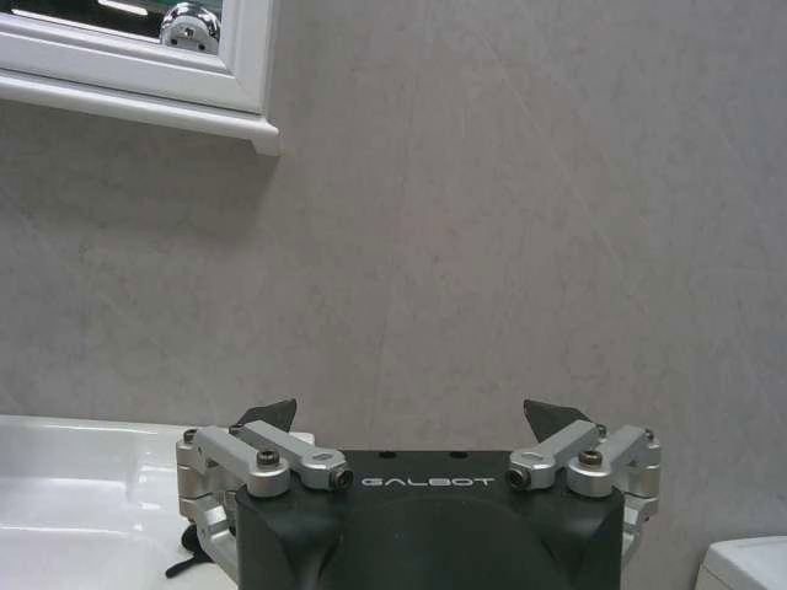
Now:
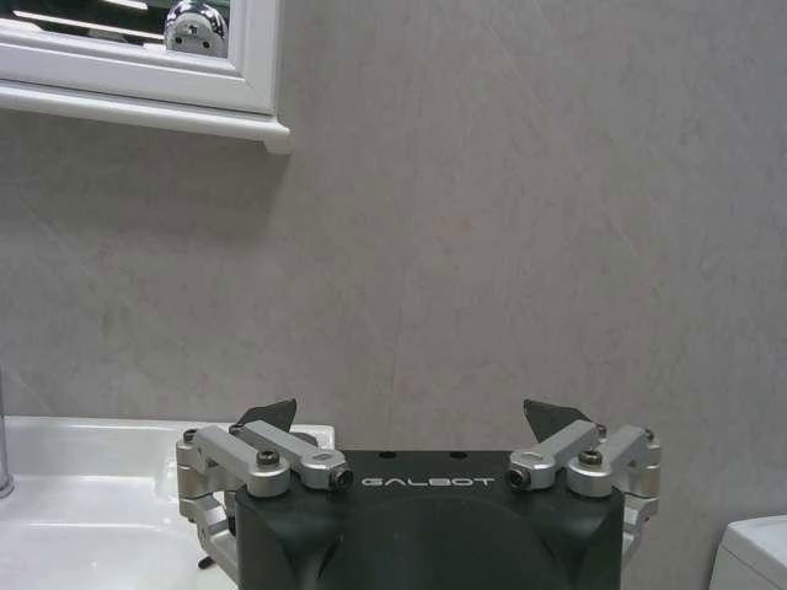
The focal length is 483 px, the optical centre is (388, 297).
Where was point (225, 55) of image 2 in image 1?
[216, 53]
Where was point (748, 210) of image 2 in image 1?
[734, 230]
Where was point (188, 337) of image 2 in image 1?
[168, 338]
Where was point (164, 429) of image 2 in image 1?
[139, 432]
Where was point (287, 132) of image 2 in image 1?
[275, 132]
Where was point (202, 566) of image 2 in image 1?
[169, 573]
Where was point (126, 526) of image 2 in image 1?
[93, 532]
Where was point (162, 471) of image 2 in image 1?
[135, 475]
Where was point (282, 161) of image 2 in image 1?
[271, 163]
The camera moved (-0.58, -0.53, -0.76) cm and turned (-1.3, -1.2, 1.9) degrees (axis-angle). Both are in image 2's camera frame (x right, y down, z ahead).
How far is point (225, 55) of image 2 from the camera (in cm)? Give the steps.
Match in image 1: (216, 53)
Lens distortion: small
Without the rotation = (216, 53) rotated by (1.3, 1.2, -1.9) degrees = (217, 47)
Disparity in x = 217 − 225 = -8 px, too small to triangulate
Depth ≈ 47.0 cm
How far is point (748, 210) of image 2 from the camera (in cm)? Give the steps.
Match in image 1: (734, 230)
Lens distortion: small
Without the rotation = (734, 230) rotated by (1.3, 1.2, -1.9) degrees = (748, 206)
Disparity in y = 206 − 210 = -4 px, too small to triangulate
Depth ≈ 67.3 cm
